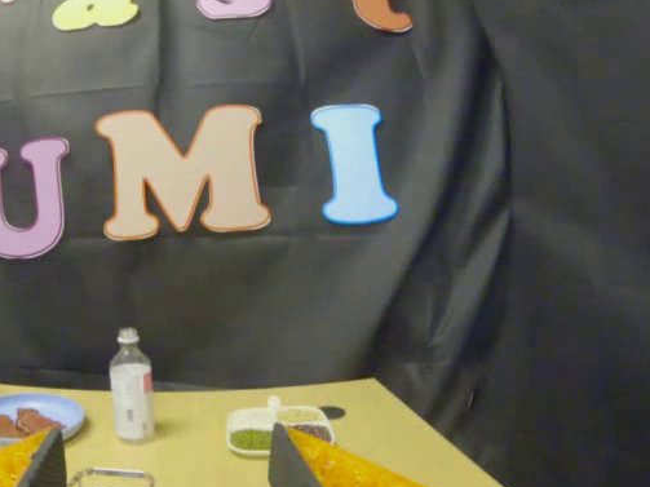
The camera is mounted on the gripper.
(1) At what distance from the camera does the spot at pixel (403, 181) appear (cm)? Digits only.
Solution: 89.5
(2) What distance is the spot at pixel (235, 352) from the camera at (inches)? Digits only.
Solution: 32.6
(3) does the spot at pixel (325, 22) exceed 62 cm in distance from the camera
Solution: yes
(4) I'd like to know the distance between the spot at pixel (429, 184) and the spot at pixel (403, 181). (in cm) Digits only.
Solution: 5.7
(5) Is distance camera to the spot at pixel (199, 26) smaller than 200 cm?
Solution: yes
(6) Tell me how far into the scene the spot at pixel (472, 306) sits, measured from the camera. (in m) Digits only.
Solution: 0.882
